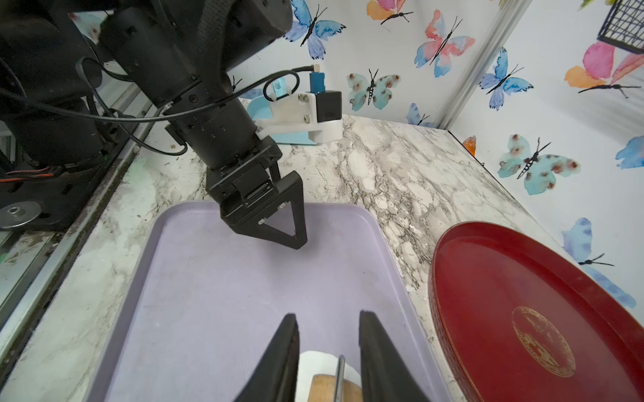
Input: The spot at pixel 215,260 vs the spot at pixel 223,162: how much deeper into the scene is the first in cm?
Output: Approx. 6.2 cm.
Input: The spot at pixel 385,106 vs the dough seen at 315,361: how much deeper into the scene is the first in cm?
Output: Approx. 46.2 cm.
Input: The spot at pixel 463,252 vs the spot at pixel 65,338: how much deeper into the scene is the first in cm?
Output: Approx. 16.5 cm.
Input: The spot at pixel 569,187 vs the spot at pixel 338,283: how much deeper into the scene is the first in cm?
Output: Approx. 18.2 cm.
